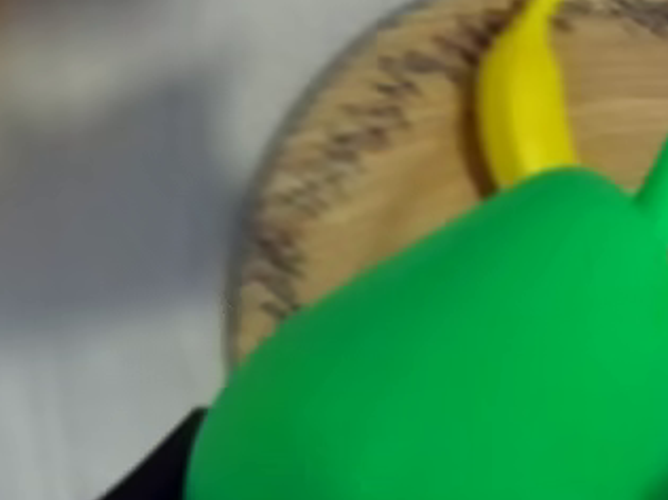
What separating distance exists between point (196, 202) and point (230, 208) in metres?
0.01

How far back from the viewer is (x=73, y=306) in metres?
0.34

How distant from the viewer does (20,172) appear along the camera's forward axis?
0.33m

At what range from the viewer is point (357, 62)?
1.082 ft

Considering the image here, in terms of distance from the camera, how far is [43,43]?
0.33m

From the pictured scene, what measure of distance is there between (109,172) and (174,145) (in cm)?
3.0

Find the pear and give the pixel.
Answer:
[454,443]

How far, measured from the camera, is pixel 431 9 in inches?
13.06

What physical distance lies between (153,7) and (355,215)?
0.404 feet

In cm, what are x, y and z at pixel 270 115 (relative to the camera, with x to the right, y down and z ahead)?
(-2.7, -5.6, 34.1)

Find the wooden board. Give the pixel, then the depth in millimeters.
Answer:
(314, 198), 336 millimeters

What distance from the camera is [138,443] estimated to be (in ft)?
1.14

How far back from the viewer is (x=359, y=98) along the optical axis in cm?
33.2

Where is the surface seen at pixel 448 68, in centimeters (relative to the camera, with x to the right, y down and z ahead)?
(4.7, -7.6, 33.6)

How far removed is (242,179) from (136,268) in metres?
0.06

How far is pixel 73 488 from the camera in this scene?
345mm
